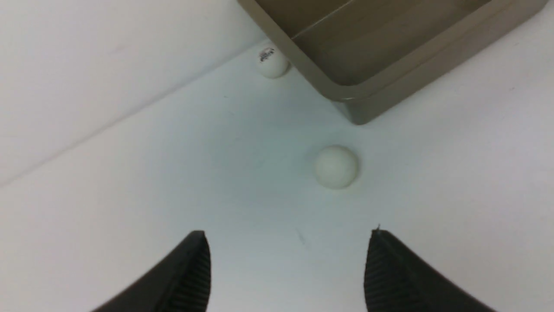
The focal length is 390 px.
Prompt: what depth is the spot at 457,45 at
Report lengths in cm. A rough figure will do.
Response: 36 cm

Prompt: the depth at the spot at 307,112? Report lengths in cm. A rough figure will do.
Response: 43 cm

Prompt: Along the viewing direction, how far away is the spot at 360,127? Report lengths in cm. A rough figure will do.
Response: 41 cm

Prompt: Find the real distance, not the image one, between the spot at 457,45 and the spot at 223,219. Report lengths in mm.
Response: 270 mm

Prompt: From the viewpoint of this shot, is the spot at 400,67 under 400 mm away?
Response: yes

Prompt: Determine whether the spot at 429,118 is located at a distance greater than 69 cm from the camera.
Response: no

